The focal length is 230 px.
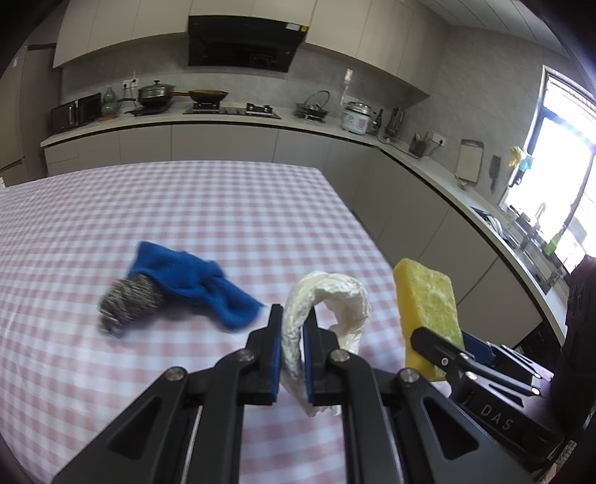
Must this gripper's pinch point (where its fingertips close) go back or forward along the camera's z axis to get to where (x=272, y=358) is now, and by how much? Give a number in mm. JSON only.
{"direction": "back", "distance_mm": 52}

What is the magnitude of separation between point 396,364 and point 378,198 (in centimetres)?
177.9

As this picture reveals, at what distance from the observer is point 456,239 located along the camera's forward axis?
108.2cm

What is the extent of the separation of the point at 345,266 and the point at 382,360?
152 mm

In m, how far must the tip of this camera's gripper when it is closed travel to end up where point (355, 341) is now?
0.050

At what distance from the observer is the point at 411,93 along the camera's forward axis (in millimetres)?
1737

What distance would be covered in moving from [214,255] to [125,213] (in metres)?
0.201

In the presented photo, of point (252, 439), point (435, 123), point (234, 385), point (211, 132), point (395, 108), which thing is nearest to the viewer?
point (234, 385)

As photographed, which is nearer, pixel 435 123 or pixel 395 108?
pixel 435 123

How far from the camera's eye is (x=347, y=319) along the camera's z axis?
0.137m

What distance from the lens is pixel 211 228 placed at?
1.105 feet

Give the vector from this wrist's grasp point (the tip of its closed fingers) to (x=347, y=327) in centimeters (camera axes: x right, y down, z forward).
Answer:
(3.7, 1.3, 0.9)

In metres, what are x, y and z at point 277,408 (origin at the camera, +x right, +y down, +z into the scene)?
(-0.013, 0.139, 0.172)

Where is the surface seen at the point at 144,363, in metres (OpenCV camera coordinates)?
(-0.141, 0.106, 0.168)

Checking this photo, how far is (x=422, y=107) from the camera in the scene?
1672 millimetres

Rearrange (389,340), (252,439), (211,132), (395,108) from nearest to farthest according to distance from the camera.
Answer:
1. (252,439)
2. (389,340)
3. (211,132)
4. (395,108)

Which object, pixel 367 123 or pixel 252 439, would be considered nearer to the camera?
pixel 252 439

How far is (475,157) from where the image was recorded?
1.274 m

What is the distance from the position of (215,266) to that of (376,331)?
205mm

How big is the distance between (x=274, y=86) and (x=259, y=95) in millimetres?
162

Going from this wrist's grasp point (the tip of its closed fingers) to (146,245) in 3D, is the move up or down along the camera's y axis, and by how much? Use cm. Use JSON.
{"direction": "up", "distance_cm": 4.5}

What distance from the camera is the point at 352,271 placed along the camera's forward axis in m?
0.329

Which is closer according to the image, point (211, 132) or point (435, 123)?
point (211, 132)

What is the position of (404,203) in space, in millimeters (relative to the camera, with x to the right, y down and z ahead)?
(831, -372, 1497)

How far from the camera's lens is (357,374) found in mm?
66

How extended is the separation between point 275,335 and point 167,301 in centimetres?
19.1

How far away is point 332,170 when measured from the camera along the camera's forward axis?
6.019 feet
